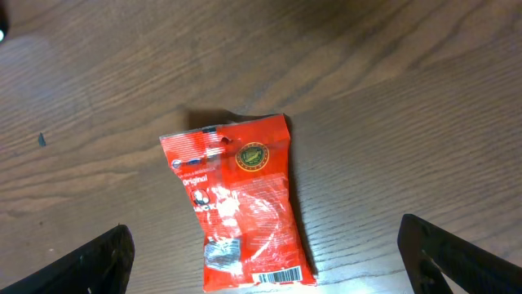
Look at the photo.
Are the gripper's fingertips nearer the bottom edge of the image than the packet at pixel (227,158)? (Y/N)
Y.
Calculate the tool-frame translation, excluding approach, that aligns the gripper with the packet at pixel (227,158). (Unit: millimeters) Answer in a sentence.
Aligning the claw with the packet at pixel (227,158) in the tool frame takes 28 mm left and 35 mm down.
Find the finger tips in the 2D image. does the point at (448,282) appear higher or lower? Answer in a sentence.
In the 2D image, the point at (448,282) appears lower than the finger tips.
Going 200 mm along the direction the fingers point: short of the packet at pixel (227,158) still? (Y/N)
N
